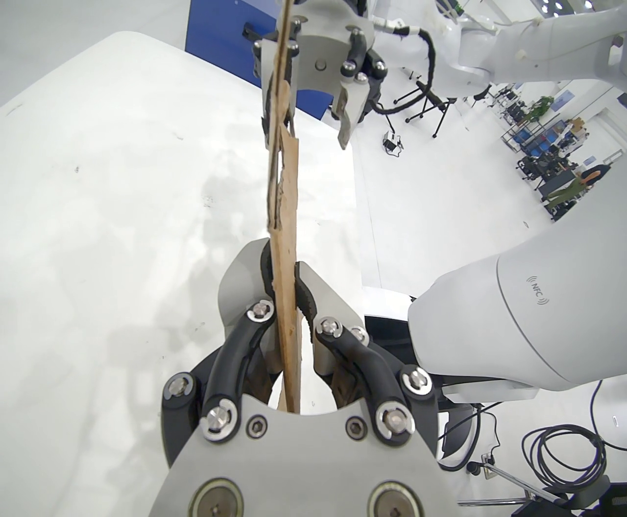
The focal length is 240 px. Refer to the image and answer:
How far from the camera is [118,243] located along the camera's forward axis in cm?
27.1

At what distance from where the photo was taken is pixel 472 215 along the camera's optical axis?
8.728 feet

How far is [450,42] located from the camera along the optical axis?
230 mm

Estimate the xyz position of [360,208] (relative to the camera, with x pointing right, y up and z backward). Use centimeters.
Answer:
(41.0, 41.8, -173.3)

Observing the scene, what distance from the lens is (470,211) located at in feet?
8.855

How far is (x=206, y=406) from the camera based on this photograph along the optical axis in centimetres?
6.1

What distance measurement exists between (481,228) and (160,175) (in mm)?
3211

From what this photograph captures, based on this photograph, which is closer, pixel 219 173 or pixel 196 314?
pixel 196 314

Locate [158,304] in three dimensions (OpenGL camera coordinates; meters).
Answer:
(-0.166, -0.045, -0.261)

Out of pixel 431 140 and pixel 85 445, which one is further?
pixel 431 140

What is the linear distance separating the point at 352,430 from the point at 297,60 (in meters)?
0.212

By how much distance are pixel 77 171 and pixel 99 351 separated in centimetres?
23.6

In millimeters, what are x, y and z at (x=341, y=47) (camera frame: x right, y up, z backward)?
(25, 149, -153)

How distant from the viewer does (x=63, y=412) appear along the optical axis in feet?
0.609

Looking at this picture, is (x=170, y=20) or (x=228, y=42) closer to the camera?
(x=228, y=42)

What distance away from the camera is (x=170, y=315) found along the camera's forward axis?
0.859 feet

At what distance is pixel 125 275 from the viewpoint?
259mm

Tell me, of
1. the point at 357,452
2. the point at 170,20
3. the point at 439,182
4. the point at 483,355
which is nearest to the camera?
the point at 357,452

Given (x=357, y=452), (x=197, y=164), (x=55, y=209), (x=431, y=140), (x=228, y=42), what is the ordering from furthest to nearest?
(x=431, y=140), (x=228, y=42), (x=197, y=164), (x=55, y=209), (x=357, y=452)

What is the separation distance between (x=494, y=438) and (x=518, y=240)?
274.1 cm

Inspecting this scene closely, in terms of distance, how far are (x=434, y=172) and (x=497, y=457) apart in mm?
2716

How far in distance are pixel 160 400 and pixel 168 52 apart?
668 millimetres

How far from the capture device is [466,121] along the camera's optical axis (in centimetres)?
452.0
